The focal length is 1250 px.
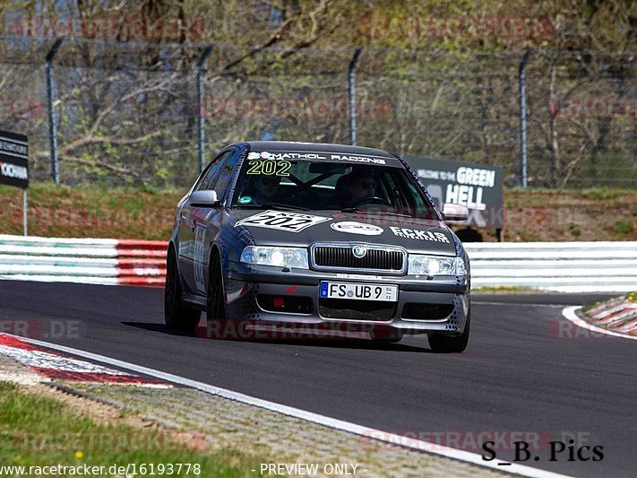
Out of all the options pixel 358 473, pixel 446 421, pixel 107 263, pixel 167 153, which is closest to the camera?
pixel 358 473

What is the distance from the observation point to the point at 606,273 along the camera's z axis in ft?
69.3

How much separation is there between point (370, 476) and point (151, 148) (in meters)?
20.5

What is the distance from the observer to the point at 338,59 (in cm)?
2482

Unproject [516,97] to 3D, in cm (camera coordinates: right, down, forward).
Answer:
(401, -286, 2542)

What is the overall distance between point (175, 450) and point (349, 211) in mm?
4689

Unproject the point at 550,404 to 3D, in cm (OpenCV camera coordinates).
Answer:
(126, 89, 681)

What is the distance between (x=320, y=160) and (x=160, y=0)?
2062 centimetres

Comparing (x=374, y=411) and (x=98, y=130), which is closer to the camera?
(x=374, y=411)

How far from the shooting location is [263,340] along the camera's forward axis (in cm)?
925

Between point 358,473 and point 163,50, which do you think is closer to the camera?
point 358,473

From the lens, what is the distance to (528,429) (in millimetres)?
5937

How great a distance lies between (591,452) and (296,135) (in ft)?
68.0

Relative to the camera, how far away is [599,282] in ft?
69.1

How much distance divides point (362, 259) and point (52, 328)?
257 cm

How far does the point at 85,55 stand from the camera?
2394 centimetres

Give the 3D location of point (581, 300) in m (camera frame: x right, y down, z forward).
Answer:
(3.92, 0.92, 18.76)

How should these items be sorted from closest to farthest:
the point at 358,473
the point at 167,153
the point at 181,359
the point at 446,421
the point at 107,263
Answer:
the point at 358,473 → the point at 446,421 → the point at 181,359 → the point at 107,263 → the point at 167,153

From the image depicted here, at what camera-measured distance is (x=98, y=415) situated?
557 centimetres

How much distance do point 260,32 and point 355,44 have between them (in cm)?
270

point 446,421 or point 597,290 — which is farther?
point 597,290

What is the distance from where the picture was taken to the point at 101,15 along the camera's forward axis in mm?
28745

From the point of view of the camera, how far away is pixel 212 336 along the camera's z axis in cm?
913
